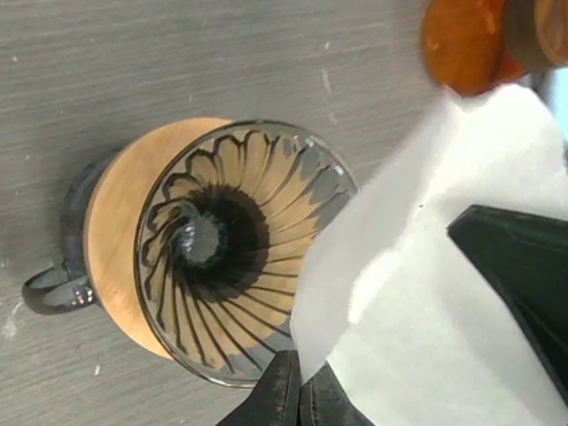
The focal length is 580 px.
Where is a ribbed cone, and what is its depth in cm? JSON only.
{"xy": [256, 188], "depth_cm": 28.0}
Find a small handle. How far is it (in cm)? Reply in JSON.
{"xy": [58, 294], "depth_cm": 28.5}
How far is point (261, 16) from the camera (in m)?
0.387
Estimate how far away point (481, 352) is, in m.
0.175
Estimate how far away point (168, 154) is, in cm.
26.5
